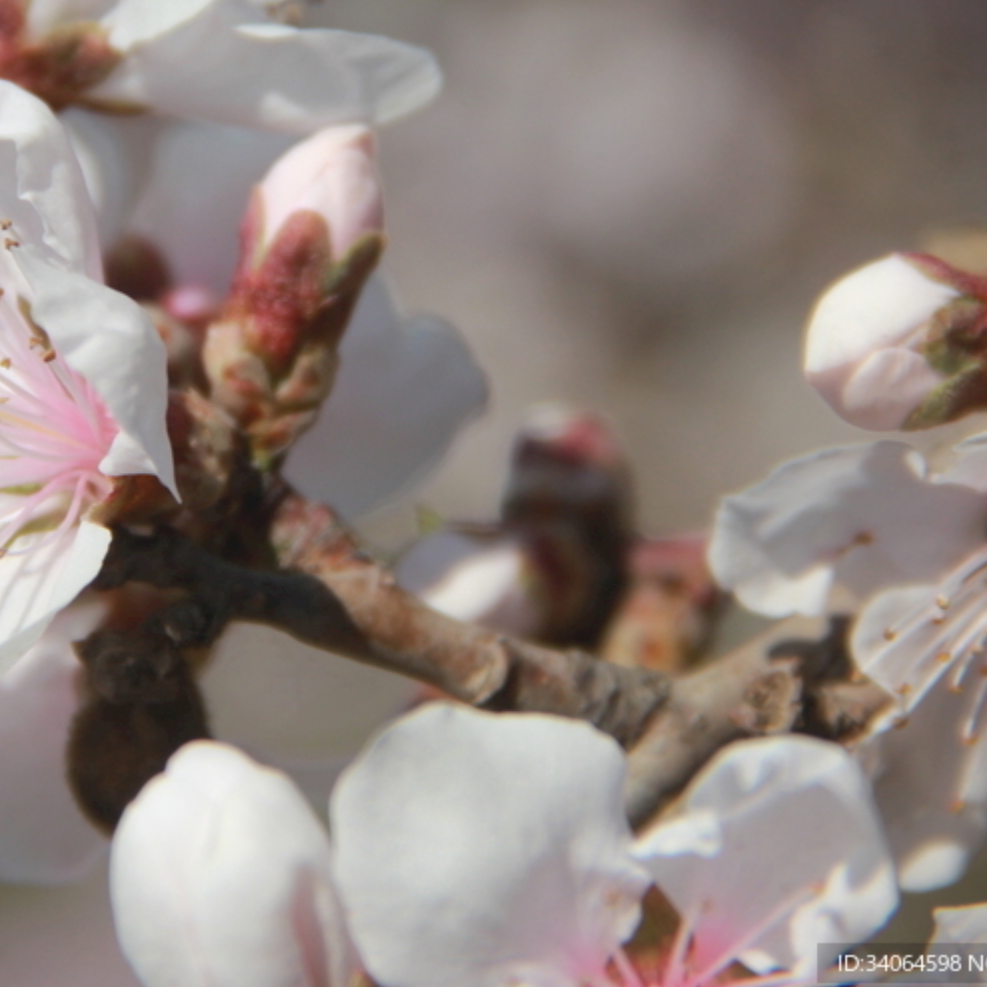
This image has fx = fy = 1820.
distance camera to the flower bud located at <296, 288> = 2.7 inches
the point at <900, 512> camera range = 2.6 inches
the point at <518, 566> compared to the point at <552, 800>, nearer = the point at <552, 800>
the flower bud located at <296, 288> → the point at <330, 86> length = 0.3 inches
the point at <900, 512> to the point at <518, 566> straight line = 0.8 inches
